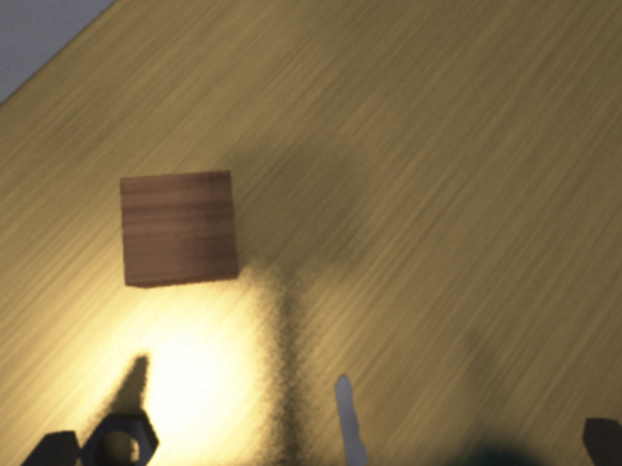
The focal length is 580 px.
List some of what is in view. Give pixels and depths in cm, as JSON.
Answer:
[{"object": "block", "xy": [178, 229], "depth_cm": 16.1}]

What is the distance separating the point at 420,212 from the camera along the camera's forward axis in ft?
0.70

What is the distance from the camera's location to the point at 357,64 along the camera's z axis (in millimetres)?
216

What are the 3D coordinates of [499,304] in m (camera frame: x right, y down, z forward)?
(0.069, 0.026, 0.213)

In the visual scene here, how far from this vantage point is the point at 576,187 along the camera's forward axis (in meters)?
0.22

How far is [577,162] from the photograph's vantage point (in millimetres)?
224

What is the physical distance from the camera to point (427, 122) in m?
0.22

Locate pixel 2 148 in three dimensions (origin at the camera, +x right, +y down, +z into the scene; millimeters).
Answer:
(-104, -29, 196)

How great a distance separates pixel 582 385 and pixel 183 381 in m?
0.14

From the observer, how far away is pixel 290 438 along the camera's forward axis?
19.8cm

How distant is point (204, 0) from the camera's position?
21.1cm

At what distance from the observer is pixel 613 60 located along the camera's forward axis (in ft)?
0.76
